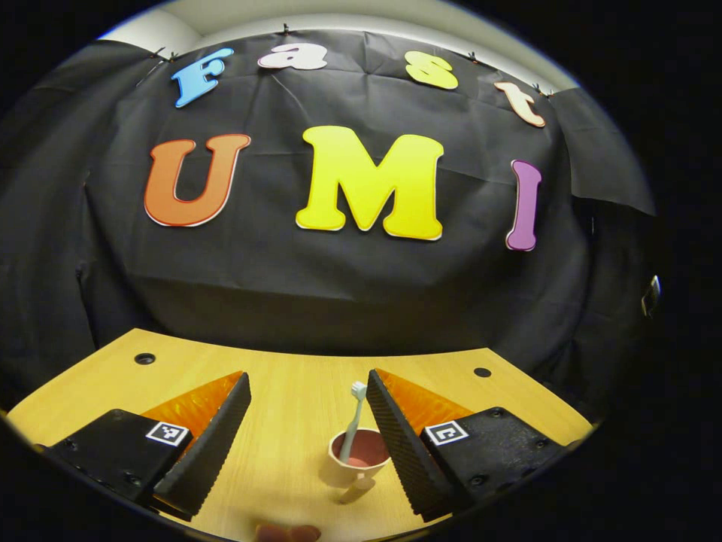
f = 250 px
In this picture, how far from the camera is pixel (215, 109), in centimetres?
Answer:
roughly 41.7 cm
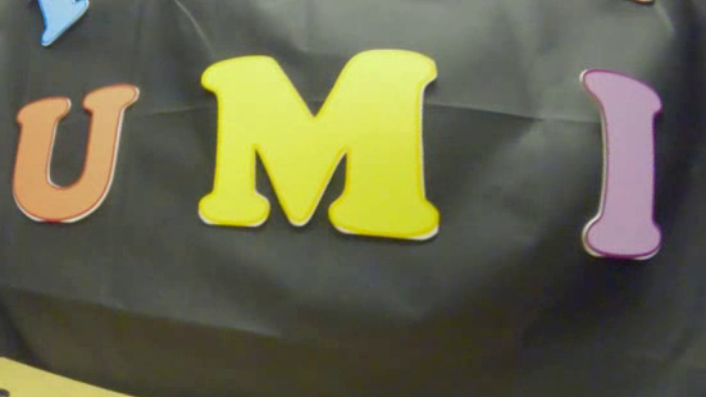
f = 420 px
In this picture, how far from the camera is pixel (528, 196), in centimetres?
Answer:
roughly 59.1 cm
